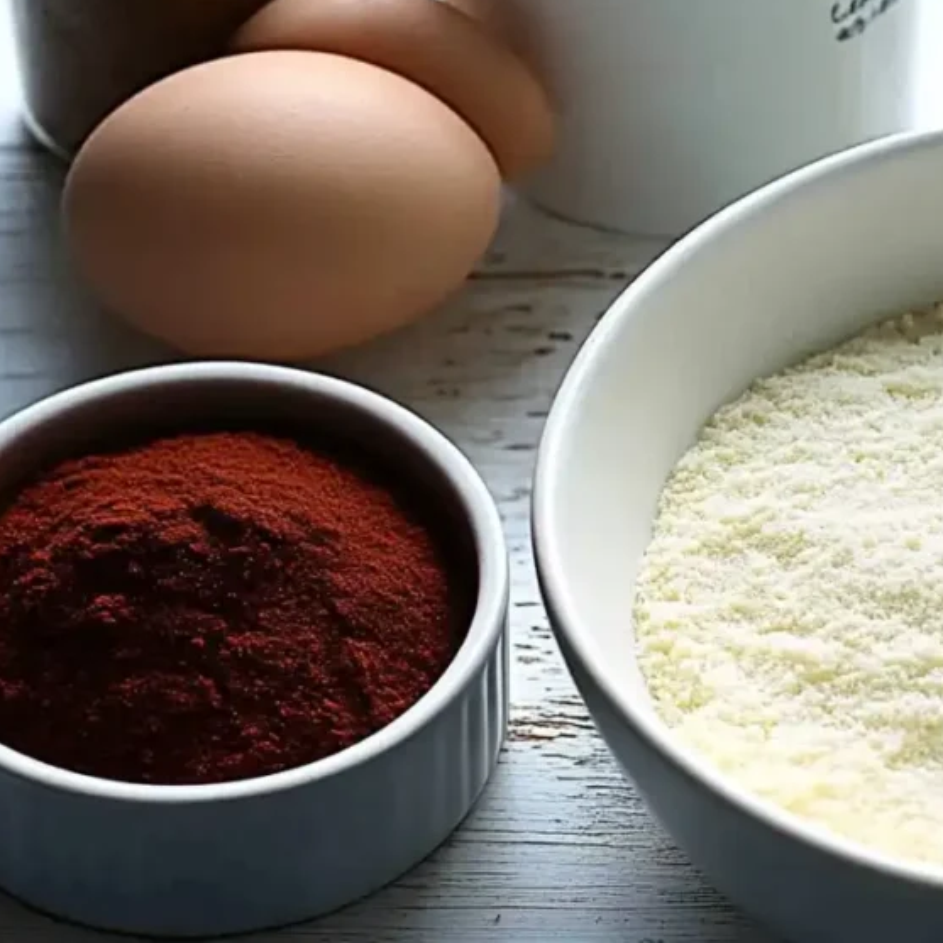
- the camera and the brown egg near 278,205 more than 69 cm apart? (Y/N)
- N
- Depth estimate for the point at 378,556, please. Use centimetres.
- about 46.7 cm
- camera to the point at 891,437 distance pls
Use centimetres.
- about 48.1 cm
- Estimate, in the real 3D scene, the distance from the brown egg near 278,205 to the point at 109,419. Use centimetres.
- about 4.0 cm
- In this picture, how far from the camera is the point at 2,210? Use centimetres.
- about 55.9 cm
